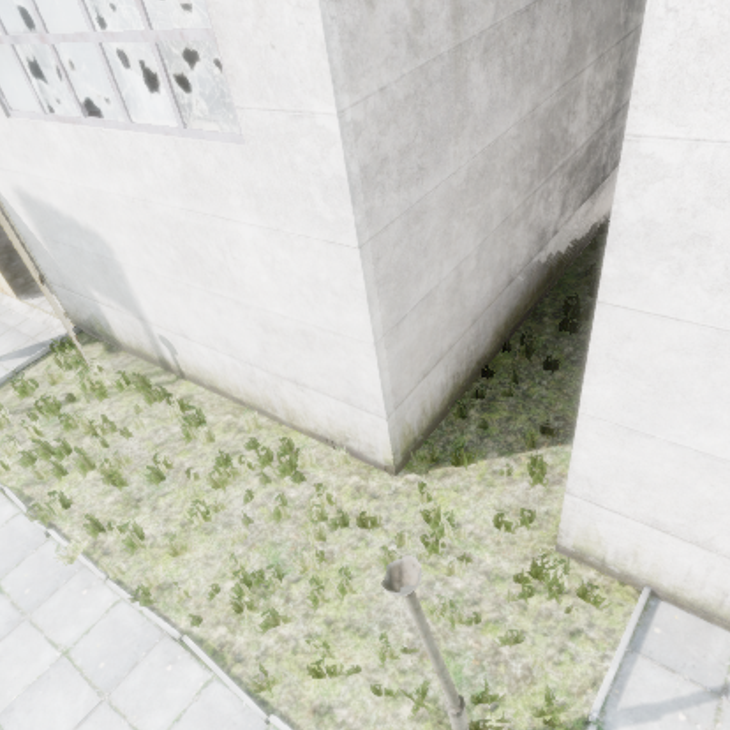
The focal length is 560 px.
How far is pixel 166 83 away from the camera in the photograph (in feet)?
22.4

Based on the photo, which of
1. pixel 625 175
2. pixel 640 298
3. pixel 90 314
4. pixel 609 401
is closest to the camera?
pixel 625 175

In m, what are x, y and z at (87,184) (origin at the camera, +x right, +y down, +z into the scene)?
(-4.42, -2.81, 9.24)

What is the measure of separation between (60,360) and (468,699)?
10.7m

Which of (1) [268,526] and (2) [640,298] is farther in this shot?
(1) [268,526]

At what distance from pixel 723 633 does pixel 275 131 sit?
296 inches

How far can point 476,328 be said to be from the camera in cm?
968

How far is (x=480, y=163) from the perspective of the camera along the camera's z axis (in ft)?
26.5

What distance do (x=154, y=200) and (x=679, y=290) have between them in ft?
22.6

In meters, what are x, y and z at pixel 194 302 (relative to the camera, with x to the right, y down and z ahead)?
(-2.81, -0.98, 9.41)

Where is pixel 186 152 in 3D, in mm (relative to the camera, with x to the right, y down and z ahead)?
(-2219, -2580, 7252)

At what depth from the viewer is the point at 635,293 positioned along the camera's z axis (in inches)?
187

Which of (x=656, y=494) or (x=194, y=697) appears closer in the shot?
(x=656, y=494)

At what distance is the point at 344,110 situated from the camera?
221 inches

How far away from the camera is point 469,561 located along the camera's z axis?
7.45 m

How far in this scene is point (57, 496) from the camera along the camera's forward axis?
29.8ft

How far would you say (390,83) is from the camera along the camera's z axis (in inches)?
239

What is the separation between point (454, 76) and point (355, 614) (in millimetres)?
6702

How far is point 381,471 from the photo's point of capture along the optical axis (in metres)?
8.95

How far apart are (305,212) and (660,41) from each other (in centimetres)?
378

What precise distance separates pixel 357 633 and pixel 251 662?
139 cm

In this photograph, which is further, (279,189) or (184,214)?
(184,214)

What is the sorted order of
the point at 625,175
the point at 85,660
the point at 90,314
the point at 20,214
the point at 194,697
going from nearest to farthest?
the point at 625,175
the point at 194,697
the point at 85,660
the point at 20,214
the point at 90,314
